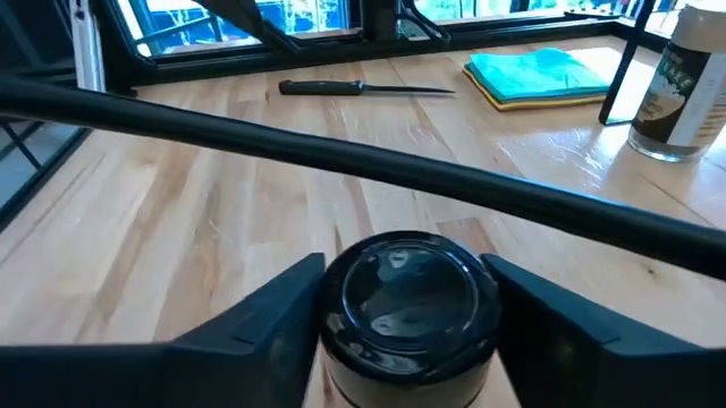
Compute the depth of pixel (x=108, y=65) in camera coordinates.
(1) 25 cm
(2) 48 cm
(3) 92 cm
(4) 13 cm
2
How far is pixel (x=319, y=51) beyond pixel (x=171, y=324) as seen from the camera?
(1) 32 cm
(2) 15 cm
(3) 3 cm
(4) 7 cm
1
Depth-wise, pixel (x=596, y=133) or pixel (x=651, y=278): which comes first?
(1) pixel (x=596, y=133)
(2) pixel (x=651, y=278)
2
